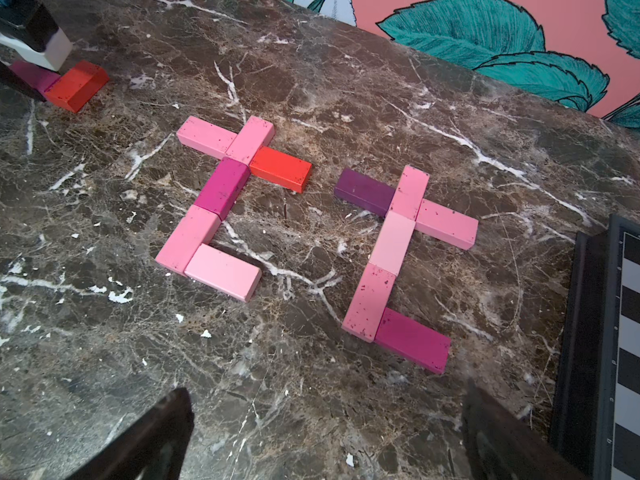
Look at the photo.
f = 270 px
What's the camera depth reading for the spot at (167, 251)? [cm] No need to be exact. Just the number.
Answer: 25
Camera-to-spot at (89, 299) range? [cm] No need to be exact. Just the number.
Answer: 24
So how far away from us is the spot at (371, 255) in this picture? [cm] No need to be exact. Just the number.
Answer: 25
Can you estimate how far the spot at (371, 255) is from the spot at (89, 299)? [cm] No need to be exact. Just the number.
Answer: 25
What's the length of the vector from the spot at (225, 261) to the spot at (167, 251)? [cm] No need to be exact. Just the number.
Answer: 5
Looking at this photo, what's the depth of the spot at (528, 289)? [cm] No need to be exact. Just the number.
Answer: 26
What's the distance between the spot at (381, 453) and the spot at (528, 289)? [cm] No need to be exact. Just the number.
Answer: 20
